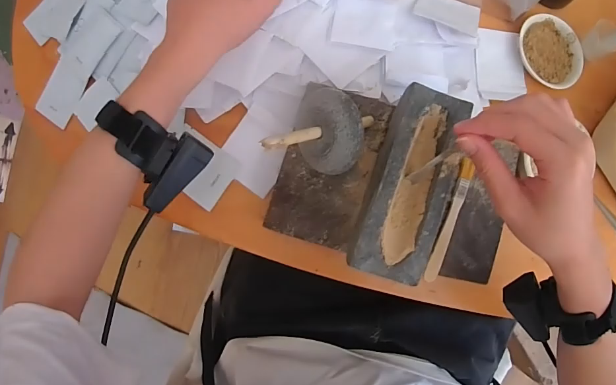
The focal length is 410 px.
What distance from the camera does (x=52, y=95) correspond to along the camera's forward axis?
0.411 meters

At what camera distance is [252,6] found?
0.966 feet

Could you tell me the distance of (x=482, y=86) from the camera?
40.5 centimetres

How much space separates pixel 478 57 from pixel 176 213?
0.367 m

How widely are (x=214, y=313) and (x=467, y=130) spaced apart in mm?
450

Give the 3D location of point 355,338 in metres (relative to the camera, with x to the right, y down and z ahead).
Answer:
(0.054, 0.175, 0.457)

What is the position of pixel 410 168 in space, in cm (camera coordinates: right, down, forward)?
(8.8, -1.9, 34.0)

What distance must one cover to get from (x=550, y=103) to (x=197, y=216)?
334mm

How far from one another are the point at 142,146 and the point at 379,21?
26.8 centimetres

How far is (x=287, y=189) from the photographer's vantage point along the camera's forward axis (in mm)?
373

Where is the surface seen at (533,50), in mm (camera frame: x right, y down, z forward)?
(261, -153, 395)

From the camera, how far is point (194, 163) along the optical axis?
322 mm

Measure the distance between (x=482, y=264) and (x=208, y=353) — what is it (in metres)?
0.367

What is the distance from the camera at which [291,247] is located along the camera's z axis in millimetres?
410

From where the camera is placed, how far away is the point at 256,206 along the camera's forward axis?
408 millimetres

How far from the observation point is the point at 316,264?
40.9 cm

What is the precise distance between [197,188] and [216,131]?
62 mm

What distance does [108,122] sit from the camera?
0.261 meters
